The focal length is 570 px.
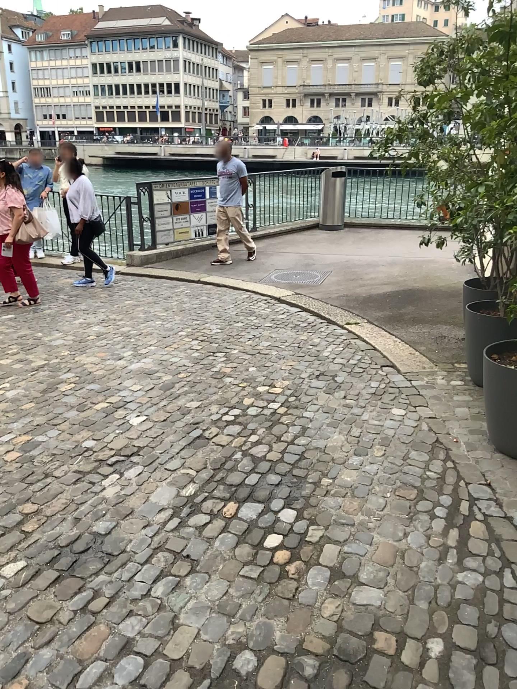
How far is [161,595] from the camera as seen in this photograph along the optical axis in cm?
211

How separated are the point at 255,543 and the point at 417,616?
70 centimetres

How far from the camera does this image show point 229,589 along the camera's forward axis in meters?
2.14

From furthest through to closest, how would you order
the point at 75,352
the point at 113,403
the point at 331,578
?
1. the point at 75,352
2. the point at 113,403
3. the point at 331,578

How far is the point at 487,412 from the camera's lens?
313 cm

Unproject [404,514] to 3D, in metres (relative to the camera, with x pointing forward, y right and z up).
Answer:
(2.62, 0.67, -0.81)

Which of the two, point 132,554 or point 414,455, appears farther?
point 414,455

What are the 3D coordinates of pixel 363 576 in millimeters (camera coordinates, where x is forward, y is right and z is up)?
(2219, 411, -926)

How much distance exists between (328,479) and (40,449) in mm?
1583

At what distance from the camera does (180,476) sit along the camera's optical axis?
2.91m

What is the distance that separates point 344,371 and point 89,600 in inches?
107

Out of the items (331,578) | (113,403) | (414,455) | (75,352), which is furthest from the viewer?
(75,352)

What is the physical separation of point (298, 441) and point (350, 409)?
0.59 m

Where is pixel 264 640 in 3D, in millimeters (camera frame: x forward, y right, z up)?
(1913, 22, -1014)

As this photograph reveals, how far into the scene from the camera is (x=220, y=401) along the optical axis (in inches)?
151

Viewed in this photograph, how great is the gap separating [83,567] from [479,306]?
129 inches

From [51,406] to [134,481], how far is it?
1163 mm

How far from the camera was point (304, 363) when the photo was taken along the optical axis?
4539 millimetres

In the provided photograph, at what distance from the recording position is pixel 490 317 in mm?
4062

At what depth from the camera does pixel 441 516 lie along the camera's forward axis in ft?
8.57

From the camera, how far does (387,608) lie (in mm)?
2064

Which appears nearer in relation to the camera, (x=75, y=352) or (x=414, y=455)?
(x=414, y=455)
